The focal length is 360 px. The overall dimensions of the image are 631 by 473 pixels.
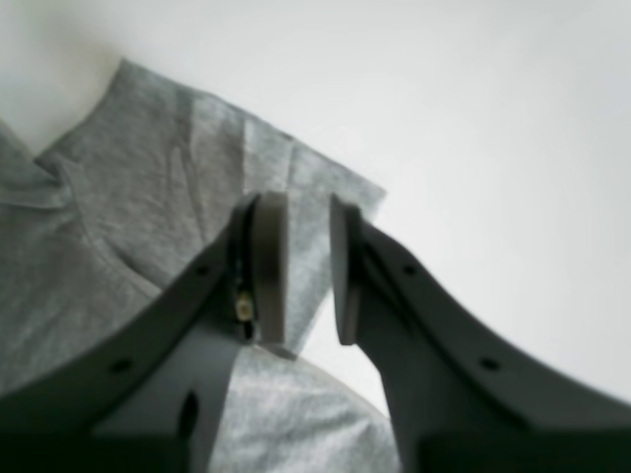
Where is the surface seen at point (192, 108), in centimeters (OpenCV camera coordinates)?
(-6.9, -7.2, 20.2)

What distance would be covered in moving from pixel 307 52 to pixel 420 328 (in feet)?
0.659

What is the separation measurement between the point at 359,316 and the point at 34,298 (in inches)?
7.27

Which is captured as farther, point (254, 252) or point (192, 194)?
point (192, 194)

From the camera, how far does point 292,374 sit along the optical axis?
0.192 metres

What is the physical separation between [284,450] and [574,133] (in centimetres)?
26.2

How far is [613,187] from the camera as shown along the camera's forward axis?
232 millimetres

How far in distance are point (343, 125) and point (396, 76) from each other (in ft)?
0.155

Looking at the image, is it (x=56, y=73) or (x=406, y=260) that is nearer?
(x=406, y=260)

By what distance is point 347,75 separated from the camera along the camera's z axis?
220mm

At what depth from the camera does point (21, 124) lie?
7.66 inches

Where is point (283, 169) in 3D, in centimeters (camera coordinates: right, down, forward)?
(-1.8, -3.9, 20.6)

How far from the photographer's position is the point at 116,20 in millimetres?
208

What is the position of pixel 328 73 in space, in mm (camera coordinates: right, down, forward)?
(8, -99, 219)

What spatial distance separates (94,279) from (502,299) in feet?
0.751

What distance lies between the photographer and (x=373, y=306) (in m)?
0.085

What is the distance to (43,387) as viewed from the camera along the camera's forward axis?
2.02 inches

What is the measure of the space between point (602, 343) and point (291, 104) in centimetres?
23.3

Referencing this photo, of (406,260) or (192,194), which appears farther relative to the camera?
(192,194)

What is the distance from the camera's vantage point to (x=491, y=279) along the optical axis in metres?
0.214

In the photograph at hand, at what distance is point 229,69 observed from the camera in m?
0.212
